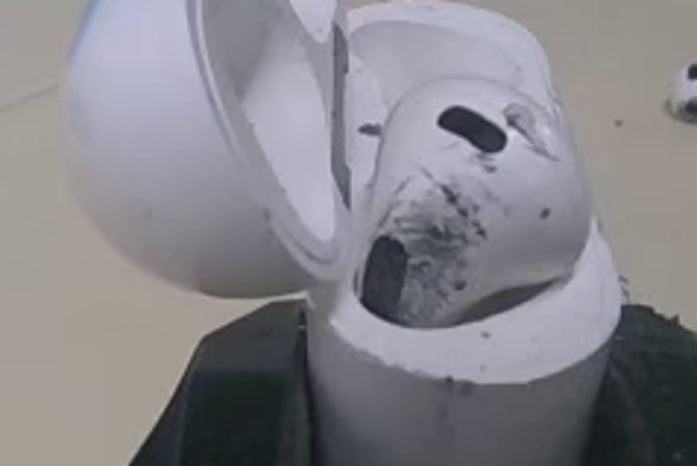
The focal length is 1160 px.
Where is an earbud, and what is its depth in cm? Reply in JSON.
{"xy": [478, 206], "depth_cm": 6.9}
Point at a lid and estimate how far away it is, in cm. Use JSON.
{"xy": [212, 142], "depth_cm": 6.7}
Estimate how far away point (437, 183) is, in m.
0.069
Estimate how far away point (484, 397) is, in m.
0.068
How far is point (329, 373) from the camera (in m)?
0.072
